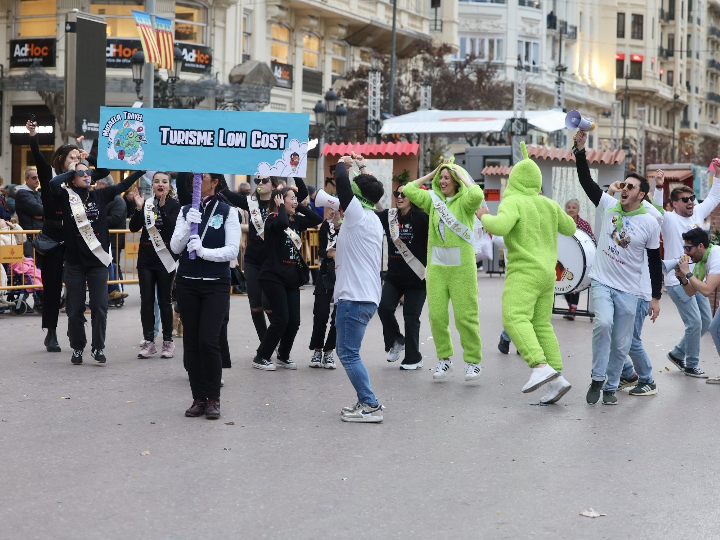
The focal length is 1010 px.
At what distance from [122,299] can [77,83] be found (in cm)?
339

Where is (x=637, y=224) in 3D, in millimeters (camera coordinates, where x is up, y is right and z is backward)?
(356, 2188, -7988)

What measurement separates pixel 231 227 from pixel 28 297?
26.7 ft

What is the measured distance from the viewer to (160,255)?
31.5ft

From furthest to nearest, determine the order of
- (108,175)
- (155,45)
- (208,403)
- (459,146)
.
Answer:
1. (459,146)
2. (155,45)
3. (108,175)
4. (208,403)

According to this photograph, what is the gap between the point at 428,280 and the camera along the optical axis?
8893 millimetres

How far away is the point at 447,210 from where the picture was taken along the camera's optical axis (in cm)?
856

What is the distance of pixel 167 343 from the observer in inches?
389

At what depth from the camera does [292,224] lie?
9.68 m

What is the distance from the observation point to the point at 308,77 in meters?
37.4

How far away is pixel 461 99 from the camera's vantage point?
40.9 m

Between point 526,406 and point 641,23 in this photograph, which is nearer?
point 526,406

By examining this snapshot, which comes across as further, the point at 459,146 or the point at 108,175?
the point at 459,146

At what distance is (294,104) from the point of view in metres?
36.5

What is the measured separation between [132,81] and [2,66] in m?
4.58

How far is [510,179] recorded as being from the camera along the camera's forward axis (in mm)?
8192

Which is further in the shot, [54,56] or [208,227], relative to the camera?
[54,56]

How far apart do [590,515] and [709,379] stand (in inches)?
189

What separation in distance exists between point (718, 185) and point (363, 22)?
28.2 m

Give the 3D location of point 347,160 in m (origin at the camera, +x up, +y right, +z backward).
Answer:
(0.76, -0.09, -7.05)

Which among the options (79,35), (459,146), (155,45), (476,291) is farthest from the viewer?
(459,146)

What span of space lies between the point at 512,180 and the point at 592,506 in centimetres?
356

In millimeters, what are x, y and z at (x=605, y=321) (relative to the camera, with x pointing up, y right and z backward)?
(-403, 1910, -7897)
